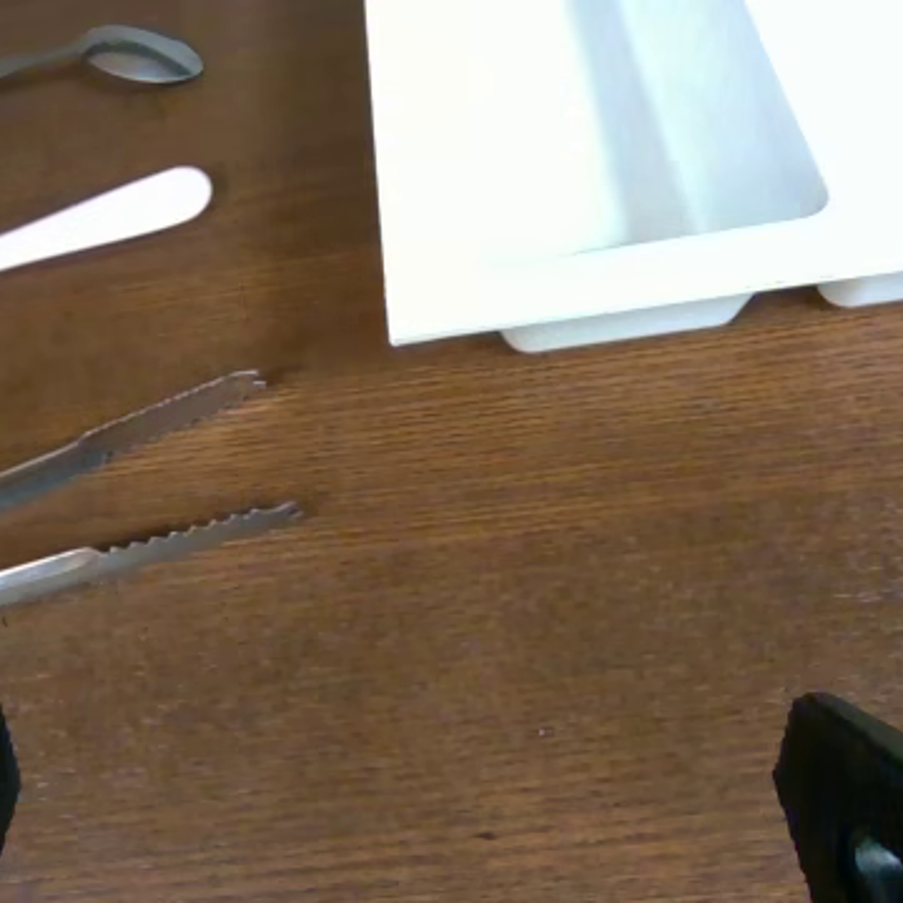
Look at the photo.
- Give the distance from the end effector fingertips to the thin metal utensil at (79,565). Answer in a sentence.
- The gap from the gripper tips to the thin metal utensil at (79,565) is around 13.4 cm.
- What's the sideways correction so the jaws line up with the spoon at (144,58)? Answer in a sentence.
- Seen from the wrist camera, the spoon at (144,58) is offset from the fingertips by 9.2 cm to the left.
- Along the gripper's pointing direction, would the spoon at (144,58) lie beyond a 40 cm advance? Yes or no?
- no
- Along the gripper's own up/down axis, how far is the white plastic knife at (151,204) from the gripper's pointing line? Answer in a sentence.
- The tool-frame vertical offset from the gripper line to the white plastic knife at (151,204) comes out to 3.0 cm up.
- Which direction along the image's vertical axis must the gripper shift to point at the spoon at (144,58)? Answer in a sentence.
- In the wrist camera frame, the gripper points at the spoon at (144,58) by going up.
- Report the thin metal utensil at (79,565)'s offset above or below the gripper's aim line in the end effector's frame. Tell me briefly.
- It's 4.2 cm down.
